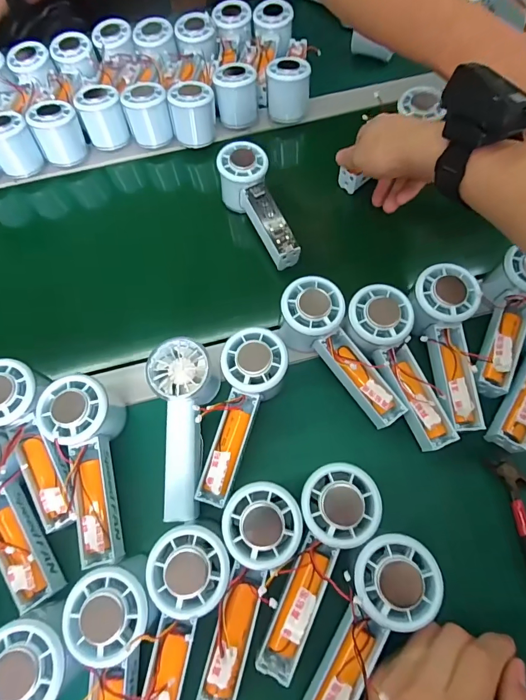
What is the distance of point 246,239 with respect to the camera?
0.517m

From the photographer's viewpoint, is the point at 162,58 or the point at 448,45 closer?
the point at 448,45

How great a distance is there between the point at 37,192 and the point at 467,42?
55.4 centimetres

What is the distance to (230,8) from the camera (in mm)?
566

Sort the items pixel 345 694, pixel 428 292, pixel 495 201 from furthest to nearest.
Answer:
pixel 428 292
pixel 495 201
pixel 345 694

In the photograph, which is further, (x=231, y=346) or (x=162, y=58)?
(x=162, y=58)

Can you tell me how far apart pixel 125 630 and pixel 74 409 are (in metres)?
0.165

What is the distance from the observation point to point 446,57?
1.235 feet

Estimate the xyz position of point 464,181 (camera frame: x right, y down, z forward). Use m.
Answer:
(0.164, -0.137, 0.312)

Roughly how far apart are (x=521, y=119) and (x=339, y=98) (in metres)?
0.336

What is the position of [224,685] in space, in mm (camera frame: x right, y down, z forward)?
(-26, 229, 262)

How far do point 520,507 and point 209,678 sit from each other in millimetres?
274

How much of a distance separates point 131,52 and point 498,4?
22.44 inches

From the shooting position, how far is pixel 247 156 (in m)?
0.436

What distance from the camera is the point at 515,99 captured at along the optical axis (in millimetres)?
260

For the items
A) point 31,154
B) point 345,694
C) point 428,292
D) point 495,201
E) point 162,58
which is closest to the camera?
point 345,694

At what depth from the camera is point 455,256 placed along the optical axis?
1.673 ft

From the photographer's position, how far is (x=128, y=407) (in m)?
0.371

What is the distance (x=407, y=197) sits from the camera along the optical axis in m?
0.434

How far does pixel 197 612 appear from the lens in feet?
0.850

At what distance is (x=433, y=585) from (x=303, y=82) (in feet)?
1.850

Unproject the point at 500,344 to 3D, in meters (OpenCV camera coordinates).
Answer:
(0.218, -0.005, 0.353)

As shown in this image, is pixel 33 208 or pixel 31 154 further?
pixel 33 208
